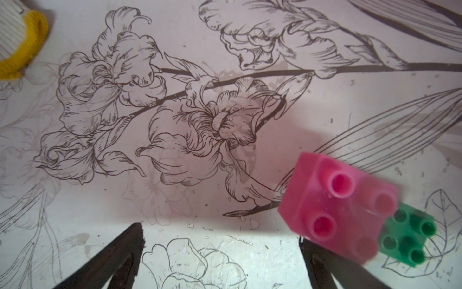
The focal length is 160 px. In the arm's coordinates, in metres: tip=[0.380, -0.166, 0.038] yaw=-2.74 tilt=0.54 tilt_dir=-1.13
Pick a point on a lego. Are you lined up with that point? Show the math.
Lego: pixel (337, 191)
Going straight down, the gripper lands at: (224, 215)
Gap right in the picture ≈ 0.042 m
Gap up in the picture ≈ 0.031 m
Picture right, in the arm's axes = (cos(yaw), sin(yaw)) = (cos(-2.74), sin(-2.74)) = (-0.920, -0.391)
Picture up, in the arm's axes = (-sin(yaw), cos(yaw)) = (0.391, -0.920)
Move = gap right × picture right + gap up × picture up = 0.042 × (-0.920, -0.391) + 0.031 × (0.391, -0.920) = (-0.027, -0.045) m
New position = tip + move = (0.380, -0.166) + (-0.027, -0.045) = (0.353, -0.211) m
Length of the move = √((-0.027)² + (-0.045)²) = 0.052 m
Lined up (within 0.02 m)? 0.052 ≥ 0.02, so no
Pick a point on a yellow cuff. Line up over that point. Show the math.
Yellow cuff: pixel (34, 19)
Going straight down, the gripper lands at: (224, 215)
Gap right in the picture ≈ -0.143 m
Gap up in the picture ≈ 0.140 m
Picture right, in the arm's axes = (cos(yaw), sin(yaw)) = (cos(-2.74), sin(-2.74)) = (-0.920, -0.391)
Picture up, in the arm's axes = (-sin(yaw), cos(yaw)) = (0.391, -0.920)
Move = gap right × picture right + gap up × picture up = -0.143 × (-0.920, -0.391) + 0.140 × (0.391, -0.920) = (0.186, -0.073) m
New position = tip + move = (0.380, -0.166) + (0.186, -0.073) = (0.566, -0.239) m
Length of the move = √(0.186² + (-0.073)²) = 0.200 m
Already lined up (within 0.02 m)? 0.200 ≥ 0.02, so no
